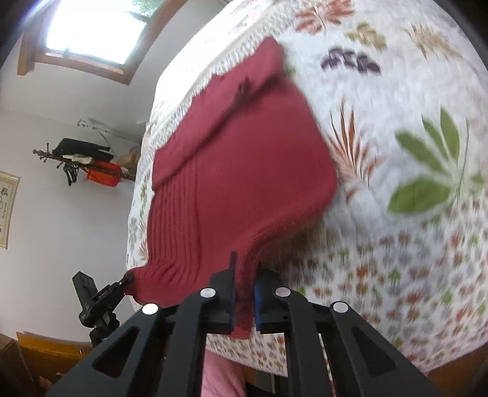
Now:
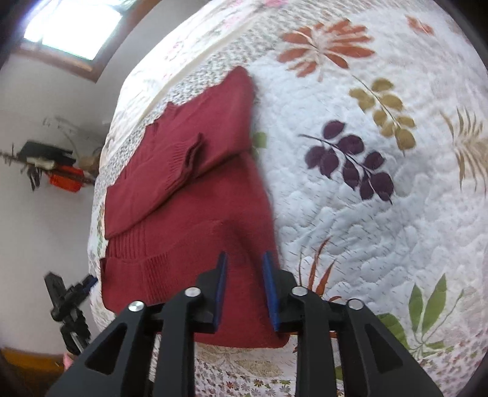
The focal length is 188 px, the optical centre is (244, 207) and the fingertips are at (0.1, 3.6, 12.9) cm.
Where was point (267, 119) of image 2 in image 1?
[294, 61]
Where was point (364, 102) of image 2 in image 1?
[353, 36]
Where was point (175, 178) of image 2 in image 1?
[229, 105]
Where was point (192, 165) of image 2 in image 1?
[243, 92]
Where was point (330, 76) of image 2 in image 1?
[330, 31]
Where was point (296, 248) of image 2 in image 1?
[327, 110]
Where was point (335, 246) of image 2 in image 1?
[351, 100]
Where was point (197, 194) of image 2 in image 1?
[249, 111]
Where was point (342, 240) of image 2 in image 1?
[354, 94]
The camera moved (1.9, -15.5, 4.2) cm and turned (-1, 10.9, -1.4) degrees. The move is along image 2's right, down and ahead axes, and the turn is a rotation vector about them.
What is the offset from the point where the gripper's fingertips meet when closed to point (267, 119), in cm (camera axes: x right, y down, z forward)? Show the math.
Match in image 1: (294, 61)
Lens distortion: too large to triangulate
Depth ≈ 21.9 cm
Right of the camera ≈ 2.9 cm
Down from the camera ≈ -11.3 cm
From the fingertips = (right, down, depth) - fingertips = (2.9, -11.3, 21.9) - (0.1, 3.6, 12.9) = (2.8, -14.9, 9.0) cm
Is that point where the fingertips would close? no
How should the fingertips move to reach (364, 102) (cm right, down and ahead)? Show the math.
Match in image 1: (353, 36)
Lens distortion: too large to triangulate
Depth ≈ 14.0 cm
Right of the camera ≈ 12.3 cm
Down from the camera ≈ -10.8 cm
From the fingertips = (right, down, depth) - fingertips = (12.3, -10.8, 14.0) - (0.1, 3.6, 12.9) = (12.2, -14.4, 1.1) cm
Is that point where the fingertips would close? no
